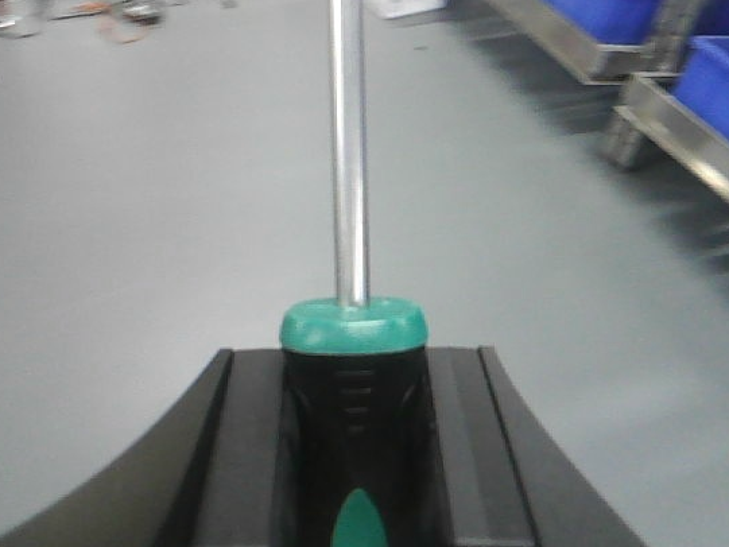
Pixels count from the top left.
Operator: Report the point-to-point distance between the spot at <400, 72> and the spot at <166, 359>. (in feet)
Robot: 4.7
Operator: Report the point-to-point distance between the spot at <231, 14> and the spot at <664, 435>. (in feet)
Robot: 7.0
Operator: Report the point-to-point distance between the spot at <155, 4> and the spot at <194, 42>. (in feet)
Robot: 1.1
Operator: What's the depth of the spot at <664, 435> in this frame, in feet?
Robot: 4.6
Operator: The spot at <166, 359>: less than 8 ft from camera? Reply YES or NO.
Robot: YES
